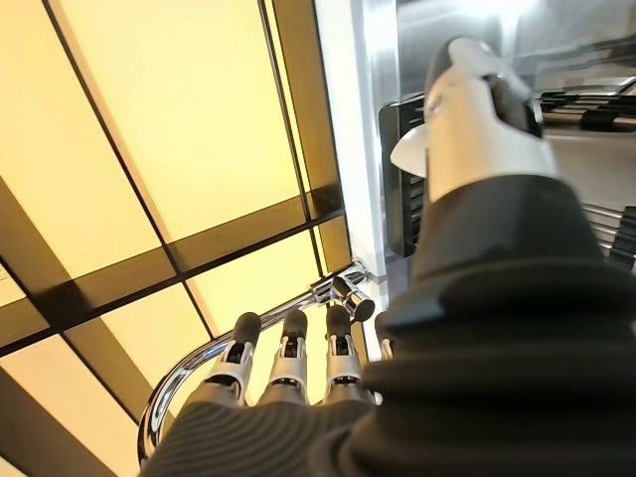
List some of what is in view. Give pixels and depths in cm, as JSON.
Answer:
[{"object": "faucet", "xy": [176, 380], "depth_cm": 39.7}]

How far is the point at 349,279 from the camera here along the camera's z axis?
1.611 ft

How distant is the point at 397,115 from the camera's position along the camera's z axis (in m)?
0.354

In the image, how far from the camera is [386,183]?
421 mm
